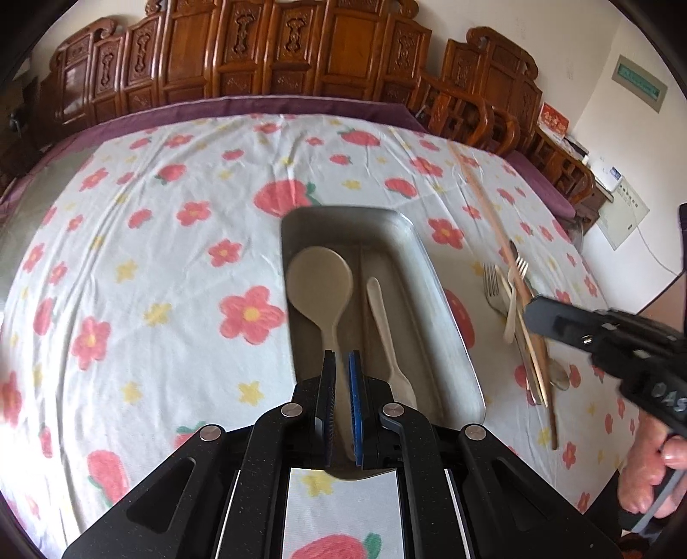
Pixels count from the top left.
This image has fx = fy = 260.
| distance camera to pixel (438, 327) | 20.6 cm. |
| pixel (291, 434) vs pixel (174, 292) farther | Pixel (174, 292). |
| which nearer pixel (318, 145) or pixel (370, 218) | Pixel (370, 218). |
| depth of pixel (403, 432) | 6.9 cm. |
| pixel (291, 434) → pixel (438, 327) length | 16.3 cm. |
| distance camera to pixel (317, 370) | 20.0 cm. |
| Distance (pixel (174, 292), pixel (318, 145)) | 32.8 cm. |
